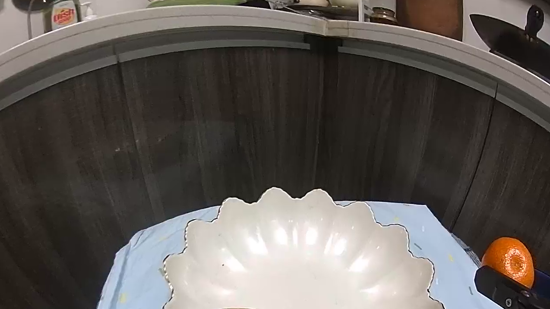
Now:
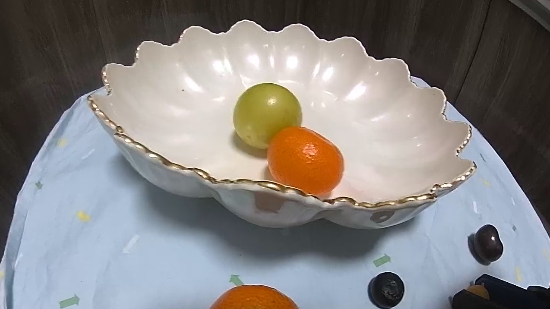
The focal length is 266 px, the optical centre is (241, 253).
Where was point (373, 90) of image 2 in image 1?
[375, 258]
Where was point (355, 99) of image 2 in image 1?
[357, 271]
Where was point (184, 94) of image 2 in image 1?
[224, 270]
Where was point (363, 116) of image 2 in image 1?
[364, 286]
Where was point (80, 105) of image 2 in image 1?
[131, 252]
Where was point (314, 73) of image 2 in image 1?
[328, 242]
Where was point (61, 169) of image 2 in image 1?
out of view
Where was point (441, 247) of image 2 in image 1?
out of view
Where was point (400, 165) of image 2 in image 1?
out of view
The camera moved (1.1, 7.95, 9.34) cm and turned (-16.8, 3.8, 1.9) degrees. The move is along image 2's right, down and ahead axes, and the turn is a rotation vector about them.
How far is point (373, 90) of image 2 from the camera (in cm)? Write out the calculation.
Same point in image 1: (375, 258)
Lens distortion: too large to triangulate
Depth ≈ 21.2 cm
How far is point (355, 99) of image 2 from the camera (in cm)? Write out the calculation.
Same point in image 1: (357, 271)
Lens distortion: too large to triangulate
Depth ≈ 22.4 cm
